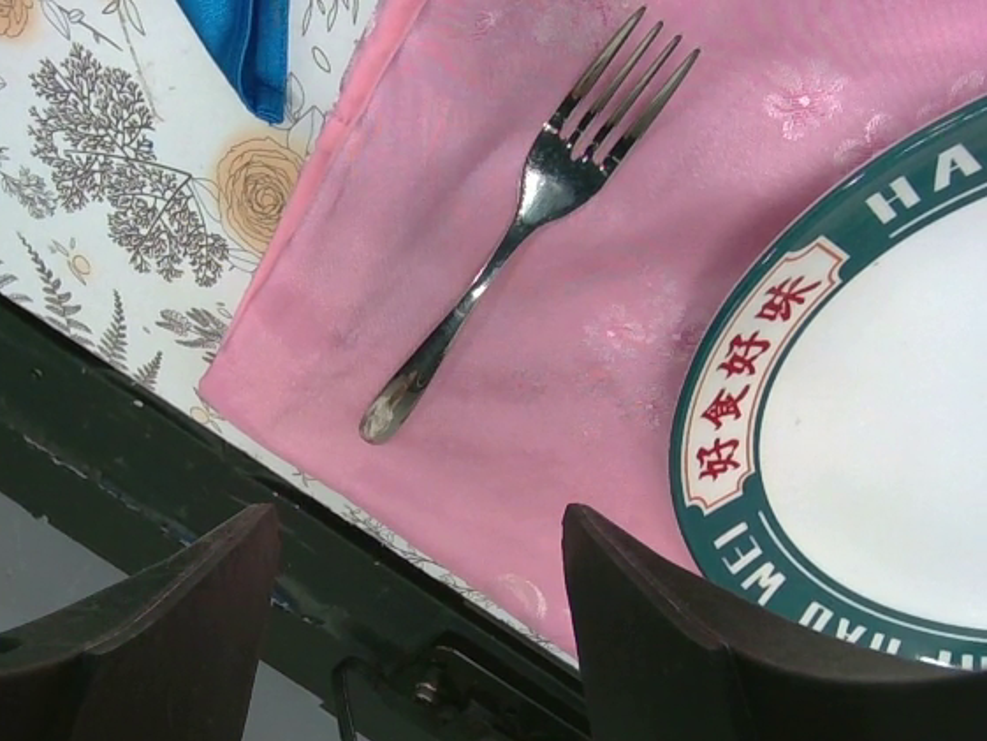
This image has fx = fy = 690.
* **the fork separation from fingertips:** 10.5 cm.
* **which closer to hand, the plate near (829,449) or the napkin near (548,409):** The napkin.
